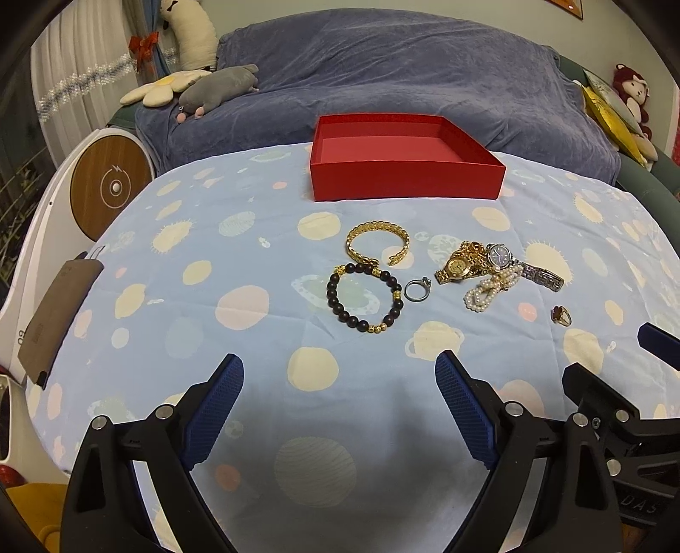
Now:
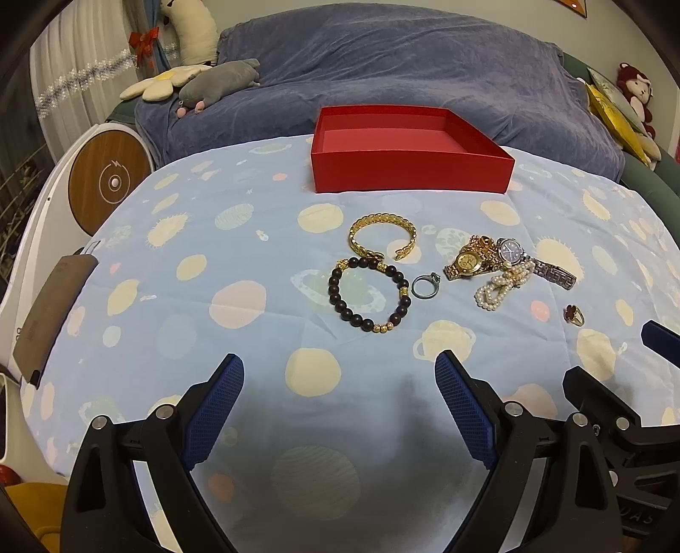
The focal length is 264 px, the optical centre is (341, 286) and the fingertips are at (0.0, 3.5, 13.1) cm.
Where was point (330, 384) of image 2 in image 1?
[329, 380]
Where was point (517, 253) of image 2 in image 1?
[506, 257]
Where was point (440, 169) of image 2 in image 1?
[432, 177]
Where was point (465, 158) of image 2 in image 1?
[457, 166]
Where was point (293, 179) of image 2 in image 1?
[293, 188]
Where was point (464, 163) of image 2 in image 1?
[457, 171]
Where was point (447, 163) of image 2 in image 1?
[440, 171]
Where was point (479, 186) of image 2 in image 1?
[471, 193]
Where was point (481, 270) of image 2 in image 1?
[470, 274]
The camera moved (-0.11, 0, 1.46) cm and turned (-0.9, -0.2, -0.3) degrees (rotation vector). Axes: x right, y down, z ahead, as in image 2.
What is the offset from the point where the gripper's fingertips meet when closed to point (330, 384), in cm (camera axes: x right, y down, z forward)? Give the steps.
Match in image 1: (329, 380)
Lens distortion: small
Corrected for the turn = (329, 380) rotated by (0.9, 0.2, 0.3) degrees = (330, 375)
Shift in y = 375 - 384 = -9 px, too small to triangulate
Depth by eye ~ 15.0 cm
Right of the camera ~ -0.7 cm
Down from the camera ~ 5.9 cm
From the fingertips = (right, down, depth) - fingertips = (-0.7, 5.9, 15.0) - (0.0, 3.5, 13.1) = (-0.7, 2.4, 1.9) cm
Between the fingers? no
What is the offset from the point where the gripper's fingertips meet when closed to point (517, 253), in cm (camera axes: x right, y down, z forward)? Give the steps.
Match in image 1: (506, 257)
Lens distortion: too large to triangulate
Depth by eye ~ 19.6 cm
Right of the camera ~ 15.7 cm
Down from the camera ~ -2.9 cm
From the fingertips = (right, down, depth) - fingertips = (15.7, -2.9, 19.6) - (0.0, 3.5, 13.1) = (15.7, -6.4, 6.5) cm
Between the fingers? no
